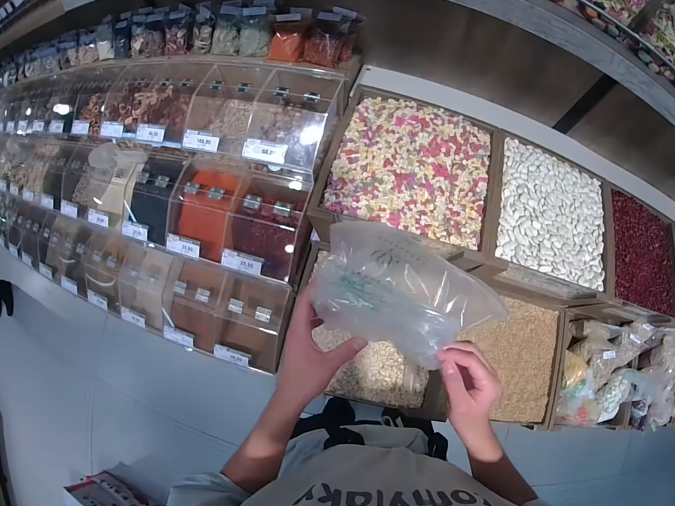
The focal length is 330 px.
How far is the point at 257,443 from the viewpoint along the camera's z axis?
362 mm

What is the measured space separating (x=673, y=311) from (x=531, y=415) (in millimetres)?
541

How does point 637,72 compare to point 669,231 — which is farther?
point 669,231

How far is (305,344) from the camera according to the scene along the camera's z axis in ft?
1.232

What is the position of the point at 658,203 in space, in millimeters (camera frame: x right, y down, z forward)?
(2077, -364, 1326)

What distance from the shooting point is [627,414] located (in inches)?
23.51

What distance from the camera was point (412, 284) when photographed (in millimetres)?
365

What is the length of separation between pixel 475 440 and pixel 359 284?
25.3cm

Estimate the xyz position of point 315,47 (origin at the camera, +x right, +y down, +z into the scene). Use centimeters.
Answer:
(-6.6, -47.3, 64.0)

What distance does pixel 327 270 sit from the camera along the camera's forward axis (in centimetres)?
36.7

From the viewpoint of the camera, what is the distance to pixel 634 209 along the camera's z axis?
60.4cm

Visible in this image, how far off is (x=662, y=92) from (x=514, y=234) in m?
0.404

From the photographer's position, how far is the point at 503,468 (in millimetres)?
339

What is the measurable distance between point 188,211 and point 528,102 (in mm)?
915

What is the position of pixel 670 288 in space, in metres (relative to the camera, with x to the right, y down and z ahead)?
(0.947, 0.095, 0.556)

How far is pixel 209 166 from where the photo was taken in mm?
753

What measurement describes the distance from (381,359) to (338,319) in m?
0.348

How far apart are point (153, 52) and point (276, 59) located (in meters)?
0.392

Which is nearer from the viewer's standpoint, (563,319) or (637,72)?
(637,72)

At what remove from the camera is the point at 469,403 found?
0.329 meters
